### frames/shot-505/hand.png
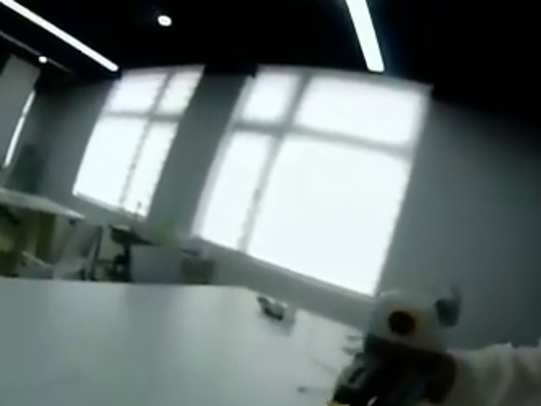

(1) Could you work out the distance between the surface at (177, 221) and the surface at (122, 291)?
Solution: ~195 centimetres
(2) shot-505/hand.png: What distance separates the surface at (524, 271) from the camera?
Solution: ~185 centimetres
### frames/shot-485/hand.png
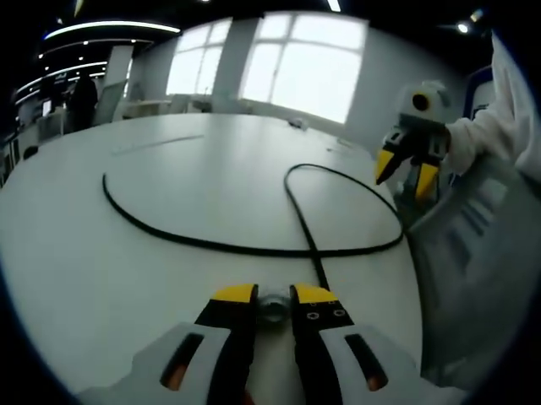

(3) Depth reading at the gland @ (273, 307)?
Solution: ~9 centimetres
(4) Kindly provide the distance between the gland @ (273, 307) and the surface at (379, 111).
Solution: ~246 centimetres
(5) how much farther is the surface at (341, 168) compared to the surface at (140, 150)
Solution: ~21 centimetres
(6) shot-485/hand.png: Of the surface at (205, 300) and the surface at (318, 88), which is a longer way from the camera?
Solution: the surface at (318, 88)
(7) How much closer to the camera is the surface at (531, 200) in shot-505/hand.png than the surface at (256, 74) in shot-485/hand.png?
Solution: 33 centimetres
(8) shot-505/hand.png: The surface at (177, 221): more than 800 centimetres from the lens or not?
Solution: no
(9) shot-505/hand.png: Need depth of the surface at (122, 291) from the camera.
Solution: ~128 centimetres
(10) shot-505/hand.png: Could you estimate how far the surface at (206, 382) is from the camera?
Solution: ~73 centimetres
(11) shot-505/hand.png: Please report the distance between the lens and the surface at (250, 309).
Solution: ~172 centimetres
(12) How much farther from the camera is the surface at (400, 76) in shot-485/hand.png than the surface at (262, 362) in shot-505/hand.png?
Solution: 42 centimetres
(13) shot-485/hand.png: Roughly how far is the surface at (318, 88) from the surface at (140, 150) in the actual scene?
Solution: ~241 centimetres
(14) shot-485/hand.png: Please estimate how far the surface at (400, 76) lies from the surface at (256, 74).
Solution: ~210 centimetres
